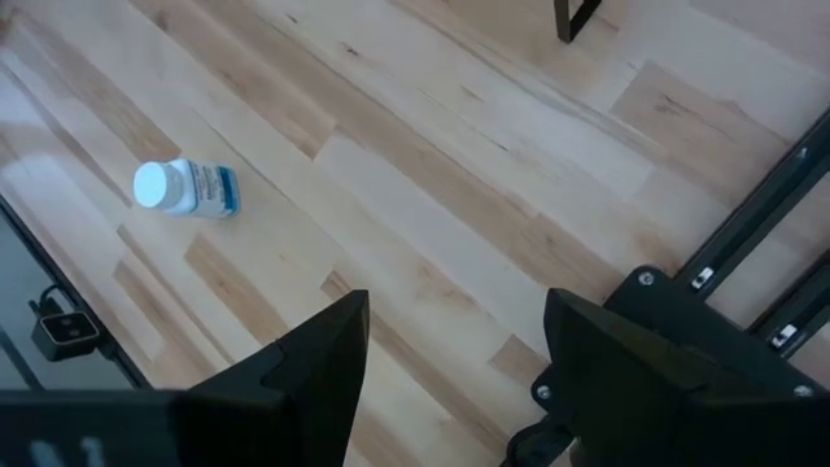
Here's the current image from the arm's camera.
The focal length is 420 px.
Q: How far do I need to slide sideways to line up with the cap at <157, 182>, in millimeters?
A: 235 millimeters left
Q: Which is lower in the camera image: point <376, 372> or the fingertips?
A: Point <376, 372>
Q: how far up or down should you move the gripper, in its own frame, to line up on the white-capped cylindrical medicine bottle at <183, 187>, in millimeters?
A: 30 millimeters down
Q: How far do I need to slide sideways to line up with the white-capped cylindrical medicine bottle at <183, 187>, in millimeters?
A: 220 millimeters left
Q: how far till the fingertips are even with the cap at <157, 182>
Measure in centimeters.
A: Around 24.9 centimeters
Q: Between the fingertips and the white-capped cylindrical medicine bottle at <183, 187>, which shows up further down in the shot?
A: The fingertips
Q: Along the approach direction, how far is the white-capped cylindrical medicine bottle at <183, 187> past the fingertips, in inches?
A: Around 10.3 inches
